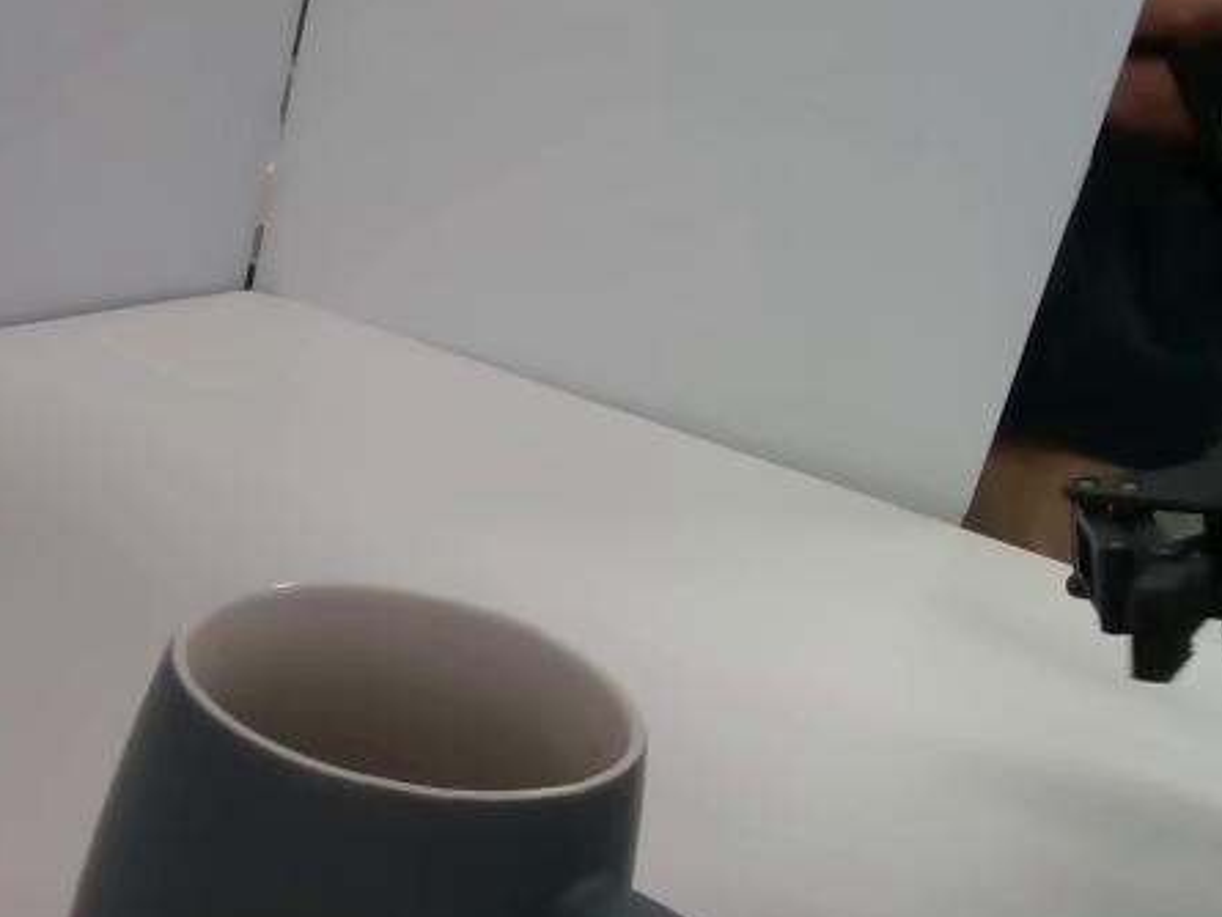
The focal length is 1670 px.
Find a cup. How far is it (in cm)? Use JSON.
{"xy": [361, 910], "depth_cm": 24.2}
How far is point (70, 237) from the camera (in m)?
0.74
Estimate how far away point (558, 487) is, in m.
0.71
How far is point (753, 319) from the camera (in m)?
0.84
